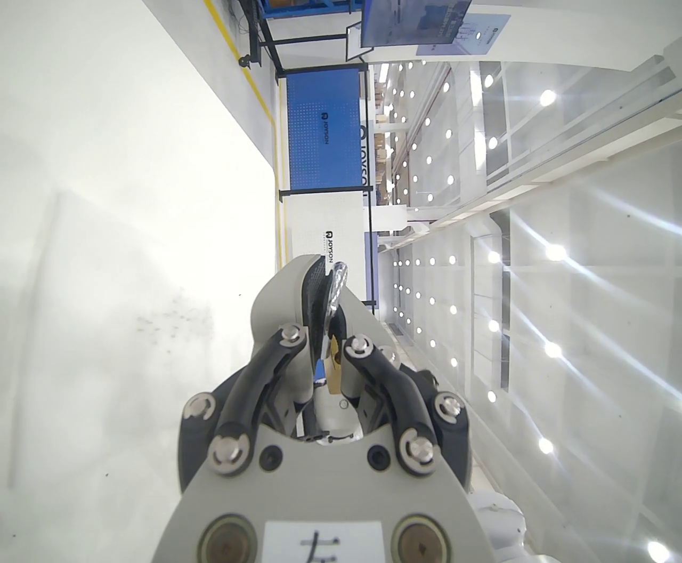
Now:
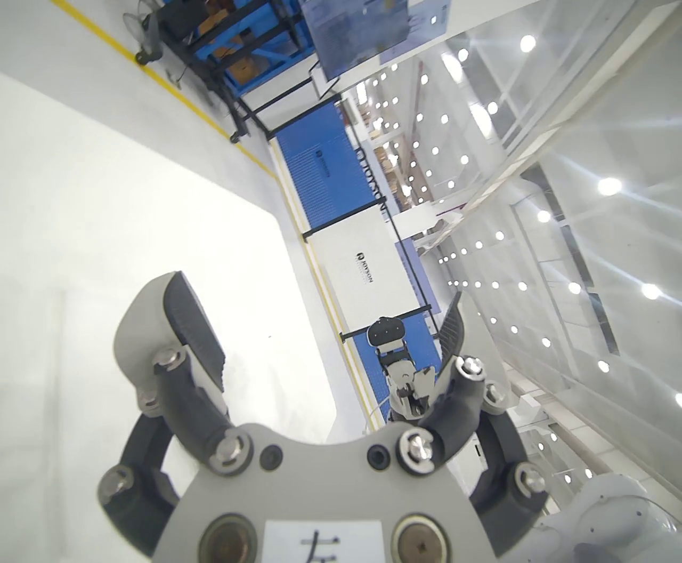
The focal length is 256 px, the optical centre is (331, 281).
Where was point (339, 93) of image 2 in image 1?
[366, 63]
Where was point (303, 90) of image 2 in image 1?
[333, 43]
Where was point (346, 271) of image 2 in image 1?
[311, 244]
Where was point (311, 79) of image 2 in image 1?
[346, 36]
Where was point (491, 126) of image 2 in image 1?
[484, 159]
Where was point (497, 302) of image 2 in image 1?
[428, 316]
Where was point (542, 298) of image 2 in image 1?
[465, 325]
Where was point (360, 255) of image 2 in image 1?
[329, 233]
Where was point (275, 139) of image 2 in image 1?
[284, 80]
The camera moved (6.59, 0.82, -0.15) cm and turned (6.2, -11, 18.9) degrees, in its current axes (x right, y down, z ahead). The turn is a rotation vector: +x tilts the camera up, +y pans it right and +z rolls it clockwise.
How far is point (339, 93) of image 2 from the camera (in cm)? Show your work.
Same point in image 1: (366, 63)
Lens distortion: too large to triangulate
Depth by eye ≈ 286.2 cm
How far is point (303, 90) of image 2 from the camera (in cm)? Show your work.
Same point in image 1: (333, 43)
Lens distortion: too large to triangulate
Depth by eye ≈ 268.5 cm
